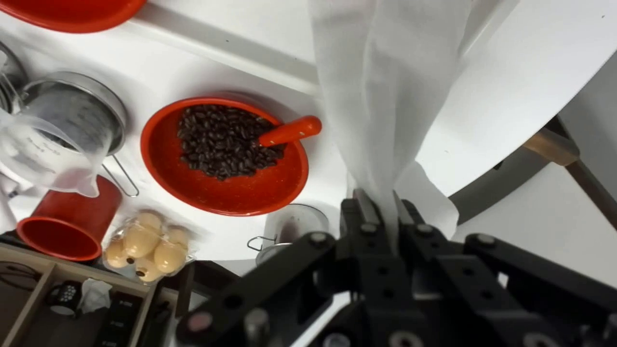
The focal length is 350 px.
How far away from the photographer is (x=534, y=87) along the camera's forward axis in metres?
0.33

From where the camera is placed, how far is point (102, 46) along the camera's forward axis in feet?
1.04

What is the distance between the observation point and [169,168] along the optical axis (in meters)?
0.39

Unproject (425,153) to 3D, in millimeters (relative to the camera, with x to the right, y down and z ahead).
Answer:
(129, -24, 395)

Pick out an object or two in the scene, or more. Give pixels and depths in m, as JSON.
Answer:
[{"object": "measuring cup", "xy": [53, 149], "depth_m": 0.351}, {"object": "red mug", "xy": [72, 219], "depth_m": 0.399}, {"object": "white towel", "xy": [390, 82], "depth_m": 0.157}]

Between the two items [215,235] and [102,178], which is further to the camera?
[215,235]

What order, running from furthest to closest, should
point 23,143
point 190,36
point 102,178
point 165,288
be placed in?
point 165,288
point 102,178
point 23,143
point 190,36

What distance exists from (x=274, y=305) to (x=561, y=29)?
0.33 metres

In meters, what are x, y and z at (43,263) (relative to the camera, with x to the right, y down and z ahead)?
(-0.944, 0.317, 1.256)

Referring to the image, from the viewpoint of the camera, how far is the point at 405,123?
0.16 metres

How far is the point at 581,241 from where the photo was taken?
70.4cm

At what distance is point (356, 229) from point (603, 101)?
3.577ft

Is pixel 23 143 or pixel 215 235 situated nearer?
pixel 23 143

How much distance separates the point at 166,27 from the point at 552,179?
77.9cm

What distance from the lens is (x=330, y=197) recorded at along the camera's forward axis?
0.46 metres

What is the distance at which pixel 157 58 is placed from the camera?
324 millimetres

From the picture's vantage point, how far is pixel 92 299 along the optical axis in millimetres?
1300

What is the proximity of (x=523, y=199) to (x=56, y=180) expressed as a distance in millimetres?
855
